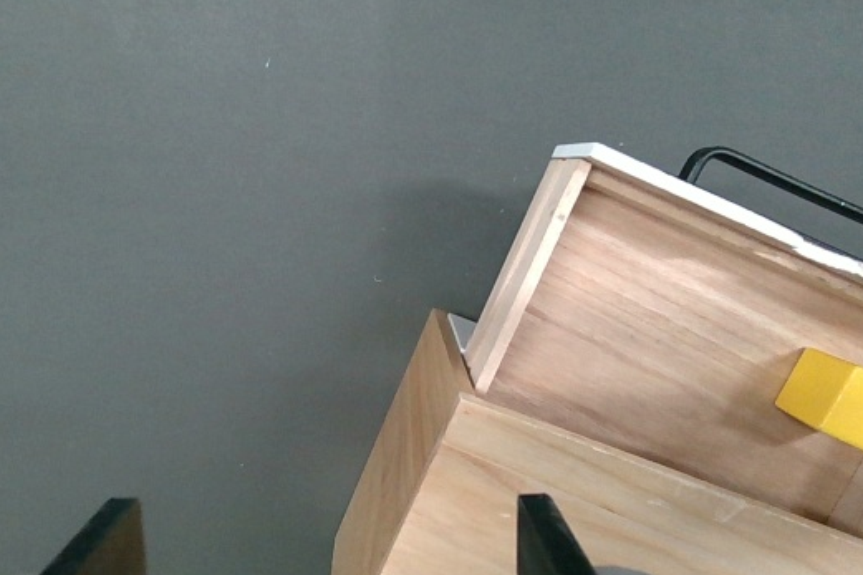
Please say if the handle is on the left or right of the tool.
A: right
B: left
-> A
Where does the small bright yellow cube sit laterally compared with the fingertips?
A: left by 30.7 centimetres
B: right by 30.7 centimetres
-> B
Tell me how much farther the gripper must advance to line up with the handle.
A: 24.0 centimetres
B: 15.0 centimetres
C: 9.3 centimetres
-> A
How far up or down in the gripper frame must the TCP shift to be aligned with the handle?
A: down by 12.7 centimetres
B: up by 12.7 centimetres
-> B
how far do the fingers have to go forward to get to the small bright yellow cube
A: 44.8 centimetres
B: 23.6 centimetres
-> B
